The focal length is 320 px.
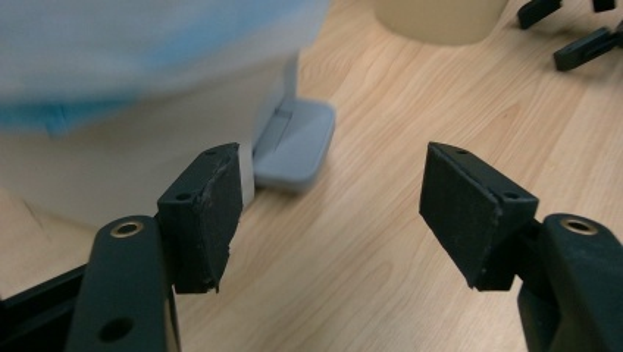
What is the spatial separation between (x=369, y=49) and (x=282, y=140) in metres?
0.180

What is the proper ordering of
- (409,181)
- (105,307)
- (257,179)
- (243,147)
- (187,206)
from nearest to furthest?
(105,307) → (187,206) → (243,147) → (257,179) → (409,181)

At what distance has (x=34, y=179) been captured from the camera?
0.510 ft

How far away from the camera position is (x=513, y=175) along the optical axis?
0.222 metres

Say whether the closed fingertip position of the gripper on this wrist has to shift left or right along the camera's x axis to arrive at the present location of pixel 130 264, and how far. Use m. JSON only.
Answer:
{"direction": "left", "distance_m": 0.045}

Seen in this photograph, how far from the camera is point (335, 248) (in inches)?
7.26

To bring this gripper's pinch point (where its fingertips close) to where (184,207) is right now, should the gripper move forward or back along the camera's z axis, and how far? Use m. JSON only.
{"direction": "back", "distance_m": 0.039}

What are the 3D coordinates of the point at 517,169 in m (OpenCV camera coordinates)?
(0.147, -0.005, 0.226)

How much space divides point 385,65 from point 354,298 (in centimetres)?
22.1

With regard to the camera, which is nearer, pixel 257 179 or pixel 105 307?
pixel 105 307

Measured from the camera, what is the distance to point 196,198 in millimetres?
75

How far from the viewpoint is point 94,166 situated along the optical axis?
0.145 metres

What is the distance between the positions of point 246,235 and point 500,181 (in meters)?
0.142

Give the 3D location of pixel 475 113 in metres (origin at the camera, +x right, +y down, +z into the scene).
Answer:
(0.135, -0.052, 0.262)

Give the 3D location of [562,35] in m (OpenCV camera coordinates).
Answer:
(0.278, -0.156, 0.351)

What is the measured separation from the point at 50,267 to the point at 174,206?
0.503 ft

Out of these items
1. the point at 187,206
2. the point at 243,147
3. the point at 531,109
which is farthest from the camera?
the point at 531,109

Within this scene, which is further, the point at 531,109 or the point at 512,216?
the point at 531,109

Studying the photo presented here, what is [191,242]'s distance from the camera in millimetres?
76

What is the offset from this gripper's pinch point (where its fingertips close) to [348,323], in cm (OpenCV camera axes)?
(0.9, 7.2, 4.8)

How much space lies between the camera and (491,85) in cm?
28.7

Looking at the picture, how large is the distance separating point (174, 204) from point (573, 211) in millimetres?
241

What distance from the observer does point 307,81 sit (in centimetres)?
28.1

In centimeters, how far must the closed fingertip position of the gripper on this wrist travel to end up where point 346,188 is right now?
10.0

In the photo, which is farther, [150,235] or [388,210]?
[388,210]

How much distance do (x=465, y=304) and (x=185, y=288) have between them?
0.481 feet

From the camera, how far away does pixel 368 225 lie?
194 mm
